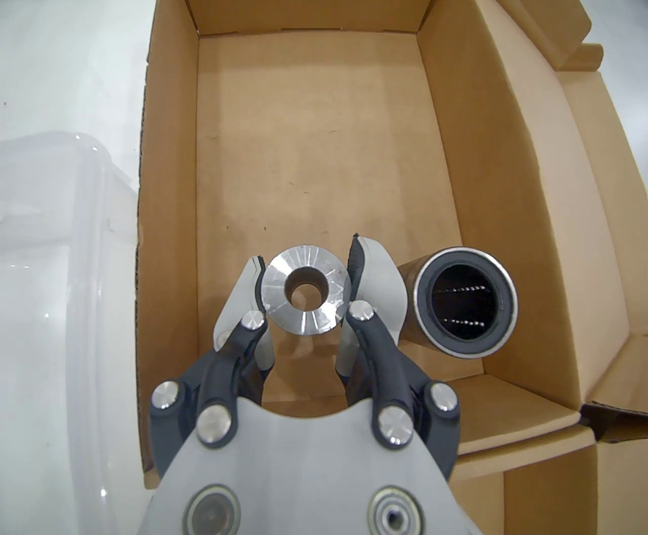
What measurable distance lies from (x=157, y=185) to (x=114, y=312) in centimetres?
10.4

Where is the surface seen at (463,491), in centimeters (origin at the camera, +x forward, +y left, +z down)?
(15.7, -10.7, 16.8)

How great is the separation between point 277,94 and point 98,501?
332 millimetres

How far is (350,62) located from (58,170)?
26.0 centimetres

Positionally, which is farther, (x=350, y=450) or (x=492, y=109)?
(x=492, y=109)

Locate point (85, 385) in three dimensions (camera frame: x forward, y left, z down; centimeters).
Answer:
(15.8, 16.0, 9.0)

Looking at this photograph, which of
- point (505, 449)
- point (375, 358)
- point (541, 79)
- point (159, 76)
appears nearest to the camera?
point (375, 358)

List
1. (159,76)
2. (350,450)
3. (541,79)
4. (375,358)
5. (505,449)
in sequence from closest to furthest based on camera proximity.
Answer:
(350,450), (375,358), (505,449), (159,76), (541,79)

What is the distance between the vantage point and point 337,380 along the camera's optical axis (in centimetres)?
16.6

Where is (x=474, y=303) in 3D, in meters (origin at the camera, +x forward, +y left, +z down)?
(0.118, -0.080, 0.023)

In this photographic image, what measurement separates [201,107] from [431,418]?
0.799ft

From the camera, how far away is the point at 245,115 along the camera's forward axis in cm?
19.3

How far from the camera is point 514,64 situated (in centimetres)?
14.9

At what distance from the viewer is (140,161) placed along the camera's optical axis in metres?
0.117

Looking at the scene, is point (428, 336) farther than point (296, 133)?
No

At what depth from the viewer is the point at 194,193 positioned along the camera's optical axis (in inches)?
6.91

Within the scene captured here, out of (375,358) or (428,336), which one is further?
(428,336)

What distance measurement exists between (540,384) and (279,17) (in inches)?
12.93

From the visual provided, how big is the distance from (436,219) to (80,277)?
10.69 inches

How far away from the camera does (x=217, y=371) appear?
7.0cm

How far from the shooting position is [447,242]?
185mm

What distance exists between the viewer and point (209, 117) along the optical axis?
0.191 meters

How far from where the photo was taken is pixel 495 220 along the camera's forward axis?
0.155 m
